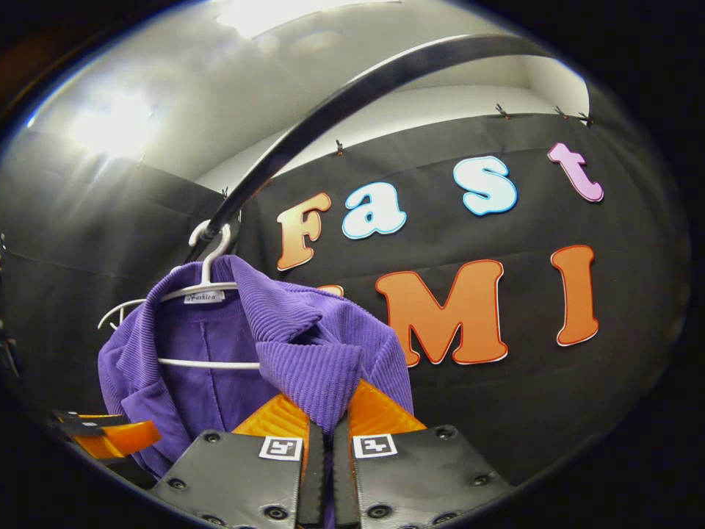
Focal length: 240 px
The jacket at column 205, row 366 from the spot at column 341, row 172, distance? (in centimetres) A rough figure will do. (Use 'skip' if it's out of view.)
96 cm
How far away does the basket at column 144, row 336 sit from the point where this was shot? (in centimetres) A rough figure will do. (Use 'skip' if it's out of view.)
skip
